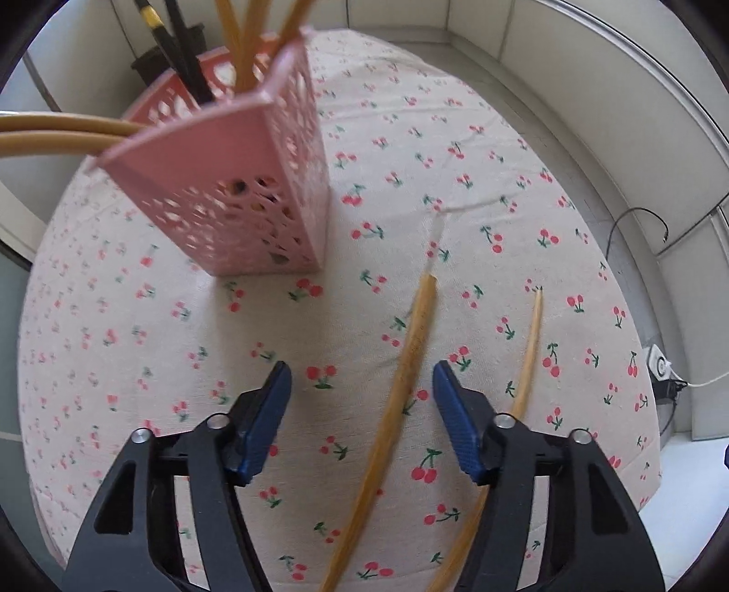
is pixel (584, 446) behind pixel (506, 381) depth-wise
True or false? false
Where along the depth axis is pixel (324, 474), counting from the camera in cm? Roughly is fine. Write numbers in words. eleven centimetres
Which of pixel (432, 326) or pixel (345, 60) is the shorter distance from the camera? pixel (432, 326)
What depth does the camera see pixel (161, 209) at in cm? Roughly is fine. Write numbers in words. eight centimetres
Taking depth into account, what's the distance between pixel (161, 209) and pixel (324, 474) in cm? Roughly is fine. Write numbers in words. thirteen centimetres
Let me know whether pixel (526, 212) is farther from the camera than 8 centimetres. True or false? true
